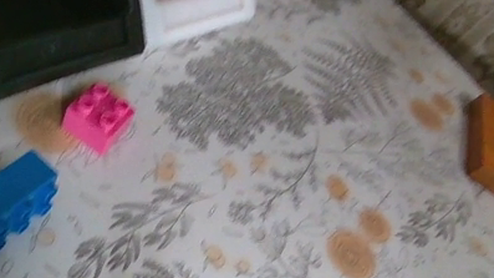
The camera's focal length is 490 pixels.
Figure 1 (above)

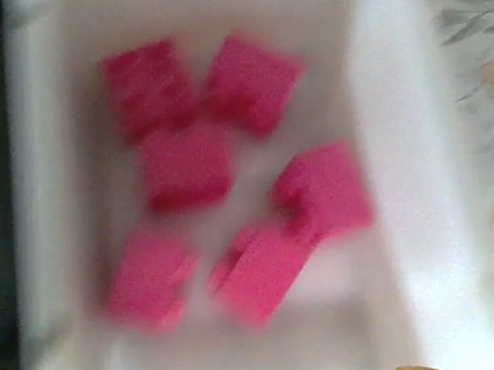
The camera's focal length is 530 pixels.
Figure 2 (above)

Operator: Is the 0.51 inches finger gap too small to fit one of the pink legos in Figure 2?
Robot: Yes
